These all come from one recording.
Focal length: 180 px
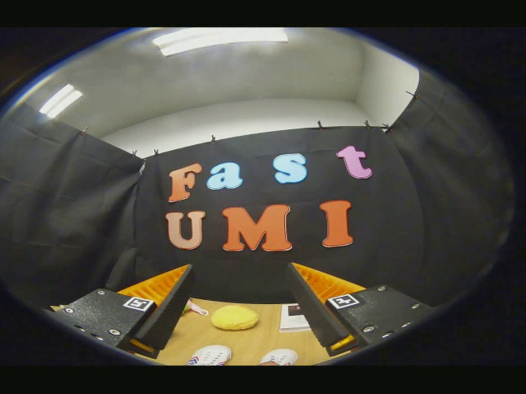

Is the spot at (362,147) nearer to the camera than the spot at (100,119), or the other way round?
Out of the spot at (100,119) and the spot at (362,147), closest to the camera is the spot at (362,147).

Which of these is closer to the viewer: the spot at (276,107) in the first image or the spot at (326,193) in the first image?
Of the spot at (276,107) in the first image and the spot at (326,193) in the first image, the lower depth value goes to the spot at (326,193) in the first image.

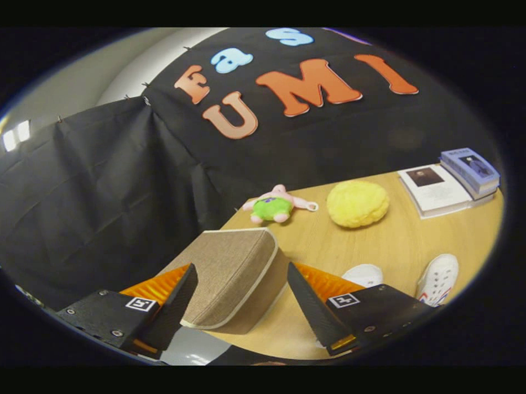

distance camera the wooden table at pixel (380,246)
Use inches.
From the look of it, the wooden table at pixel (380,246) is 12.0 inches from the camera.

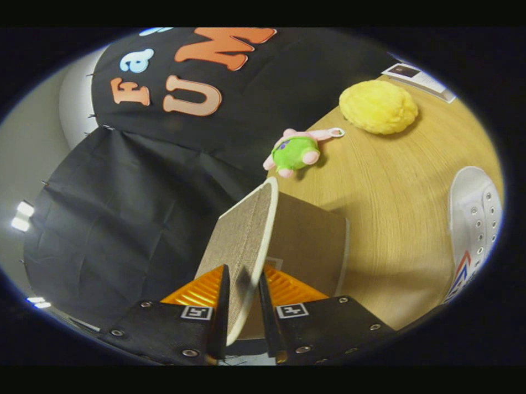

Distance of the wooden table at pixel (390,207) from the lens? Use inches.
Relative to the camera, the wooden table at pixel (390,207) sits at a depth of 7.9 inches.

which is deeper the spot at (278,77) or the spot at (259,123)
Of the pair the spot at (278,77) and the spot at (259,123), the one farther out is the spot at (259,123).

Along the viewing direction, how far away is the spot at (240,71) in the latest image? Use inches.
The range from the camera to the spot at (240,71) in the latest image is 19.6 inches.

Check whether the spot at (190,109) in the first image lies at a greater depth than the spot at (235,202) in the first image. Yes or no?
Yes.

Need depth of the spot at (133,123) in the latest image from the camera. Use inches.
The spot at (133,123) in the latest image is at a depth of 28.2 inches.

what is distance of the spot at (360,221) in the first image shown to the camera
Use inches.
The range from the camera to the spot at (360,221) in the first image shown is 31.4 inches.

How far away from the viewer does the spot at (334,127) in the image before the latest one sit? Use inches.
The z-distance from the camera to the spot at (334,127) in the image before the latest one is 24.6 inches.

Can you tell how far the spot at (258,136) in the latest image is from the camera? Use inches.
Seen from the camera, the spot at (258,136) in the latest image lies at a depth of 32.4 inches.

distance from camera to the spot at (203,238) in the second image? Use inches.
The distance from the camera to the spot at (203,238) in the second image is 13.6 inches.

